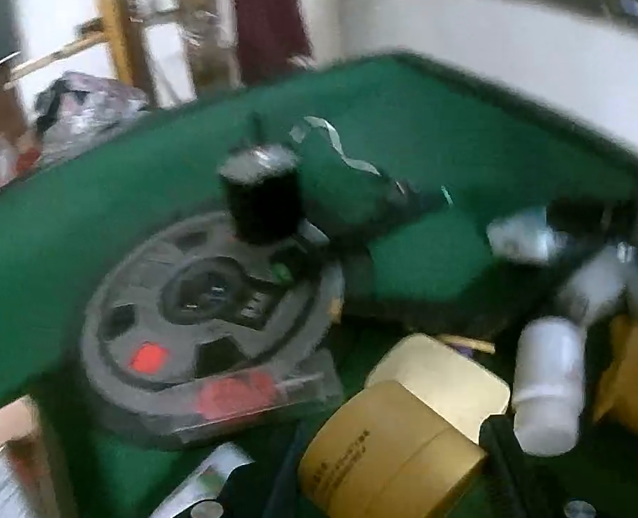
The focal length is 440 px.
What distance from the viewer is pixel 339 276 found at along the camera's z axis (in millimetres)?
286

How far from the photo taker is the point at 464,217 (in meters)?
0.318

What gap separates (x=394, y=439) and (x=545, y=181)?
33.1 centimetres

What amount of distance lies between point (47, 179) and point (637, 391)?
0.665 meters

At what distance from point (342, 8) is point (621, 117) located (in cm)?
141.6

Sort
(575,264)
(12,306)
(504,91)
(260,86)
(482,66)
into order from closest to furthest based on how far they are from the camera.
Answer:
(575,264), (12,306), (504,91), (260,86), (482,66)

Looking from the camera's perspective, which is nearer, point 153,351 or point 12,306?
point 153,351

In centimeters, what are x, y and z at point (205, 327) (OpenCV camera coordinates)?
(-7.2, 4.1, 26.8)

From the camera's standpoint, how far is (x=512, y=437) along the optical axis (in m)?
0.092

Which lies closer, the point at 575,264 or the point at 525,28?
the point at 575,264

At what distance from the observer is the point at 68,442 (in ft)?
0.706

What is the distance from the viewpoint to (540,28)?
105.0cm

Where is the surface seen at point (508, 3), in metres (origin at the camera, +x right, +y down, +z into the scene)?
(0.542, -0.826, 1.113)

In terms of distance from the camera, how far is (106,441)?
21.4 cm

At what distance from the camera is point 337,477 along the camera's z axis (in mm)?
95

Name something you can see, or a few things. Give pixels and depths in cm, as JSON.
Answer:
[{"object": "green table", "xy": [31, 292], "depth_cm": 33.3}, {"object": "tan box", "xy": [391, 471], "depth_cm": 9.1}]

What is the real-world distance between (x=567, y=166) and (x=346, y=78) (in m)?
0.358

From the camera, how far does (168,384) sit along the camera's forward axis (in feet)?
0.781
